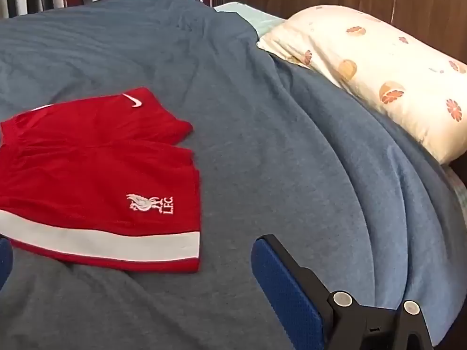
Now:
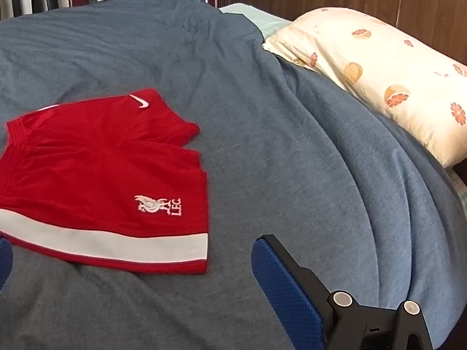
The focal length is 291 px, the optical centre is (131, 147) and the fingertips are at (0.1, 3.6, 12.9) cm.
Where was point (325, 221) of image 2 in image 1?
[319, 218]
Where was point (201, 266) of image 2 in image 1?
[193, 264]
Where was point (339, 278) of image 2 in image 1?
[333, 276]
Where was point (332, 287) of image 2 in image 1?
[331, 286]
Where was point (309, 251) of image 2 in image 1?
[302, 248]
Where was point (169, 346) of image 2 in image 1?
[161, 345]
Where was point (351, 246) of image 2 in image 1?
[346, 244]
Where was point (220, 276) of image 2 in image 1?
[212, 274]
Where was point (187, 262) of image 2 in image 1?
[179, 261]
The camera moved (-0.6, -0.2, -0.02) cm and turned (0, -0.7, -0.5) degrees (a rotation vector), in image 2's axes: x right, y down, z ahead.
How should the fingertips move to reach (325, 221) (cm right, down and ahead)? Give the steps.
Match in image 1: (319, 218)
Lens distortion: too large to triangulate
Depth by eye ~ 26.2 cm
Right of the camera ~ 21.5 cm
Down from the camera ~ 8.2 cm
From the fingertips = (right, down, depth) - fingertips = (21.5, 8.2, 26.2) - (0.1, 3.6, 12.9) = (21.4, 4.6, 13.3) cm
Between the fingers? no
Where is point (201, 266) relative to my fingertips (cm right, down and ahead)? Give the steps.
Match in image 1: (193, 264)
Lens distortion: too large to triangulate
Depth by eye ~ 24.1 cm
Right of the camera ~ 6.4 cm
Down from the camera ~ 10.7 cm
From the fingertips = (right, down, depth) - fingertips = (6.4, 10.7, 24.1) - (0.1, 3.6, 12.9) = (6.3, 7.1, 11.2) cm
Between the fingers? no
